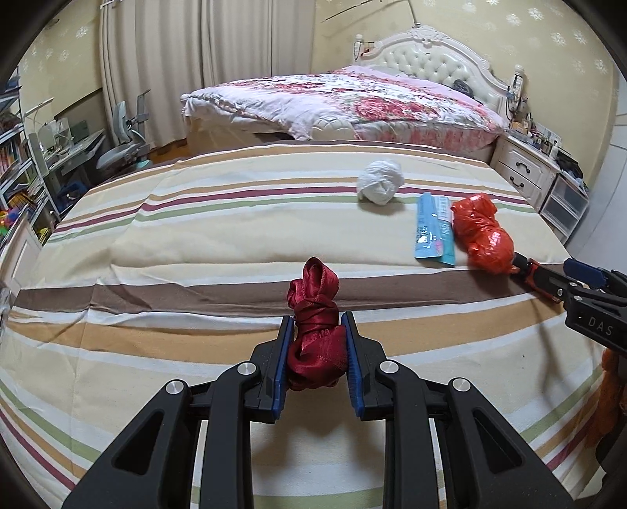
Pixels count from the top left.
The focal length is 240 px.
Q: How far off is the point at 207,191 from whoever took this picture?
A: Around 240 millimeters
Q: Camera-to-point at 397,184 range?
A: Around 211 millimeters
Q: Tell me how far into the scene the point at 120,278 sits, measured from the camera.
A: Around 154 millimeters
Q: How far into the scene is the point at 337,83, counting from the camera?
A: Around 1028 millimeters
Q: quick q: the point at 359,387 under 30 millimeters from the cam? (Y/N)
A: N
